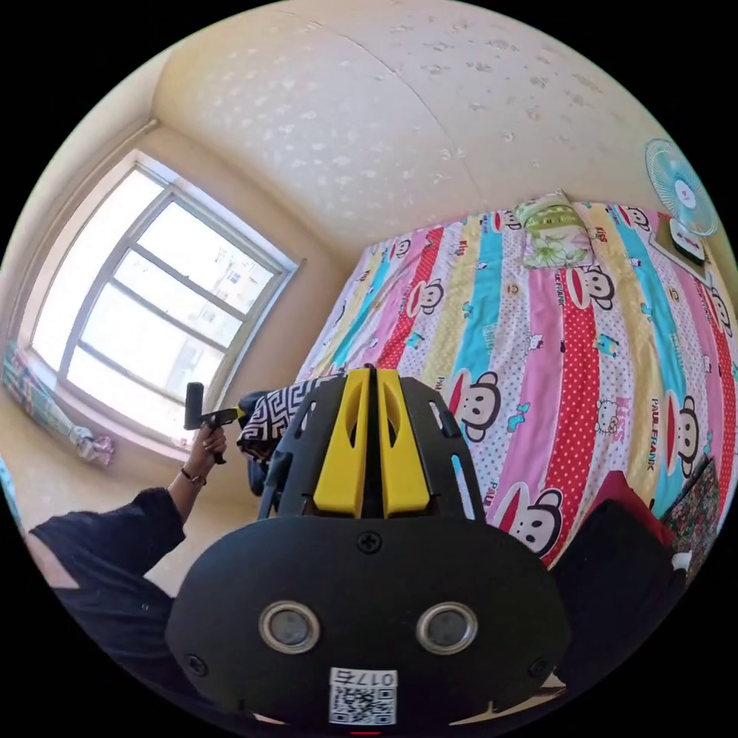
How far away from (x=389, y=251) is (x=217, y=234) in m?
1.34

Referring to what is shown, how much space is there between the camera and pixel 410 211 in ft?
3.14

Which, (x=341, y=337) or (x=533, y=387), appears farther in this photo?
(x=341, y=337)

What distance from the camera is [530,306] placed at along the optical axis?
512 millimetres

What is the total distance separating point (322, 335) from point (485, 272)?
0.91 meters

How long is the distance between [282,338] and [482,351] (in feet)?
4.46

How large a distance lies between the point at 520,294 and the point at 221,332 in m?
1.78

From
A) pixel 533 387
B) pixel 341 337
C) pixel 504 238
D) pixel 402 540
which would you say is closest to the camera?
pixel 402 540

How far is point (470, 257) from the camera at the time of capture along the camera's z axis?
734 mm

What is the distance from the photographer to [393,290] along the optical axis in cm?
96.8

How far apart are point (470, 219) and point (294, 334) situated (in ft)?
4.45

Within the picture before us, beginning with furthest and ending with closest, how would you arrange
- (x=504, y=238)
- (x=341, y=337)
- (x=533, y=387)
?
(x=341, y=337) → (x=504, y=238) → (x=533, y=387)

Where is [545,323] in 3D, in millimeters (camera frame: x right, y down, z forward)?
(484, -151, 465)

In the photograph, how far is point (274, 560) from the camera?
38mm

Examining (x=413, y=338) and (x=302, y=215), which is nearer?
(x=413, y=338)

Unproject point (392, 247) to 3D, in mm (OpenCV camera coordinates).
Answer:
(133, -780, 1149)

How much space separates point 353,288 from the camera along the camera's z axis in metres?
1.23

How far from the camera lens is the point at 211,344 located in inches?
51.40

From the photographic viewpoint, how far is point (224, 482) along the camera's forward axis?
1349 mm

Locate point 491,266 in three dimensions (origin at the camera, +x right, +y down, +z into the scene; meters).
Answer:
(0.445, -0.409, 0.653)

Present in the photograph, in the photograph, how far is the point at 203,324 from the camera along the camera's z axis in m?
1.26

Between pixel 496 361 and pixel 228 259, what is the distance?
185.9 cm

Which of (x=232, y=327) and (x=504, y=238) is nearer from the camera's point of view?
(x=504, y=238)
